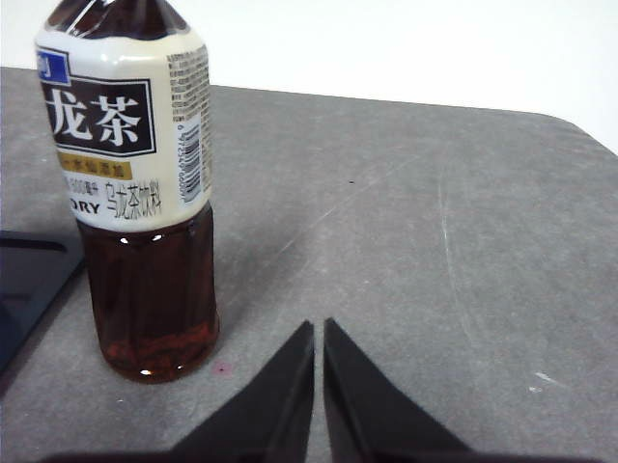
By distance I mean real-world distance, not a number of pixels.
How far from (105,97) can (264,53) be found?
1.810 feet

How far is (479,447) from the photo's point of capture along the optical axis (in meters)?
0.221

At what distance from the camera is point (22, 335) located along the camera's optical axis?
0.804 feet

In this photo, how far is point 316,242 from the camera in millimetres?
355

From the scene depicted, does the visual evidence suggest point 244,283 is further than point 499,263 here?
No

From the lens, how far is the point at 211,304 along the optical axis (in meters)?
0.238

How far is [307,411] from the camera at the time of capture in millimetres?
104

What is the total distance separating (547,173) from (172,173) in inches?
18.57

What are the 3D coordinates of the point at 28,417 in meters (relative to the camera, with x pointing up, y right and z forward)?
(-0.092, -0.142, 0.213)

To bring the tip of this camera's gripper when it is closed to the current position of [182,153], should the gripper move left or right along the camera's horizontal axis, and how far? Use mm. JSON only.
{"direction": "left", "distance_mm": 54}

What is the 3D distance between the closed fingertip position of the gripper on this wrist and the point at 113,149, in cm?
10.2

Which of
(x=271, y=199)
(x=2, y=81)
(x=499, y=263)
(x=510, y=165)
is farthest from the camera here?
(x=2, y=81)

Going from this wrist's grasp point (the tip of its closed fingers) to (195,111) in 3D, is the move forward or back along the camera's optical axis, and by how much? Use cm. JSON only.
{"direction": "forward", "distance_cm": 4.9}

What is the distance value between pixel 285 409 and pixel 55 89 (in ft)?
0.450

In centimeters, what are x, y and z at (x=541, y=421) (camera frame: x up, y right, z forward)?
(-10.4, 12.2, 23.7)

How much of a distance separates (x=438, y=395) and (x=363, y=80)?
0.538 m

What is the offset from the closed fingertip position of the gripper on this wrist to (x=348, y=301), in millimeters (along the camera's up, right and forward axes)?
(-20, 21, 178)

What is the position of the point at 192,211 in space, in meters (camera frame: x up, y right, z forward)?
(0.008, -0.054, 0.191)

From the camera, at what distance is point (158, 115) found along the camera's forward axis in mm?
158

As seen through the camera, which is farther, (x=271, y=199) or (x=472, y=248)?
(x=271, y=199)

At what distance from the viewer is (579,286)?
338 mm

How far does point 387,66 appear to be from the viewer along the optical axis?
2.164 feet

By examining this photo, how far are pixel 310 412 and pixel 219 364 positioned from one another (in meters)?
0.152

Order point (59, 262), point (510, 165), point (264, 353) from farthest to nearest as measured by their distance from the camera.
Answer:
point (510, 165) → point (59, 262) → point (264, 353)

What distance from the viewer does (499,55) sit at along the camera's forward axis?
25.30 inches

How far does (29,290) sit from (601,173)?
0.591 meters

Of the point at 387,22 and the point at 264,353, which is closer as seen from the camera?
the point at 264,353
